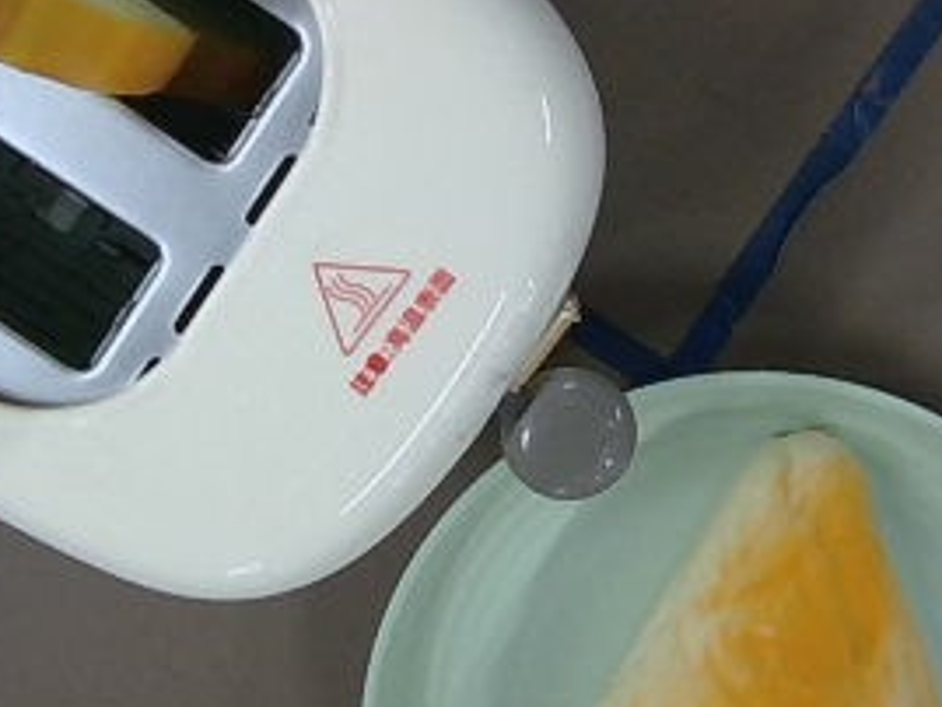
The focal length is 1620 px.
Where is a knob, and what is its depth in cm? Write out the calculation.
Position in the image: (565, 439)
Opposite edges: (502, 434), (635, 434)
Size in pixels = 635 - 502 = 133 px
Physical size: about 2.4 cm
Depth = focal length * physical size / size in pixels = 1620 * 2.4 / 133 = 29.2 cm
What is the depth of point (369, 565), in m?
0.432
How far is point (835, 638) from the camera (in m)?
0.389
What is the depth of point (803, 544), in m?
0.390
